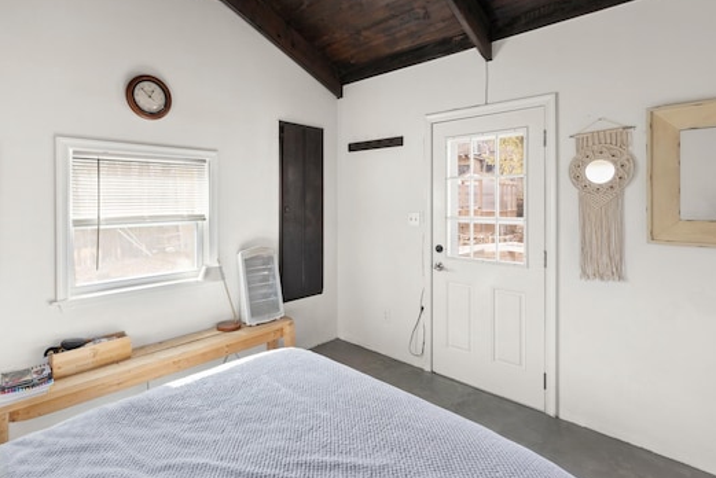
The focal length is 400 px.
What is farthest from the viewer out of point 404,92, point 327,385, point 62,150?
point 404,92

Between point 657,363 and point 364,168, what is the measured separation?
2586 mm

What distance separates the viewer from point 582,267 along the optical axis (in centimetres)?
266

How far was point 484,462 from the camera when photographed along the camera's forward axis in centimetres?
120

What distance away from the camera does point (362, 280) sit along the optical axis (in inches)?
156

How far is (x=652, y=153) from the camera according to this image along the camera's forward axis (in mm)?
2377

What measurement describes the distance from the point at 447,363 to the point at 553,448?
1.03 m

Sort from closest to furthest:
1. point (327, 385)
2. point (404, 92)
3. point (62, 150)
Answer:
point (327, 385) → point (62, 150) → point (404, 92)

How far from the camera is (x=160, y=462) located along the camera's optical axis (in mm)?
1178

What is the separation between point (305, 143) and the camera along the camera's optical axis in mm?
3716

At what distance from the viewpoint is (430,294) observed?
136 inches

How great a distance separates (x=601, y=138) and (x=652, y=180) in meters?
0.37

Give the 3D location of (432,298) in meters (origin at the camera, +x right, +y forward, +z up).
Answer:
(0.62, 3.45, -0.50)

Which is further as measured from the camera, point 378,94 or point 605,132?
point 378,94

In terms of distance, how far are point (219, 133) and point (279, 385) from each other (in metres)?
2.16

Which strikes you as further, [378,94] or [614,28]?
[378,94]

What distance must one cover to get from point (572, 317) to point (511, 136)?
131cm

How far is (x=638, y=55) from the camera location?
2417mm

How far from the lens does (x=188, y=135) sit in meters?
2.86

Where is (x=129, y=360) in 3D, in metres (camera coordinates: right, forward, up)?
(-1.45, 2.42, -0.77)

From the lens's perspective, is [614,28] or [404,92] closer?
[614,28]

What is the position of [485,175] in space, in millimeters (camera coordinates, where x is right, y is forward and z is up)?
(957, 3083, 489)

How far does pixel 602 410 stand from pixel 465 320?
39.6 inches
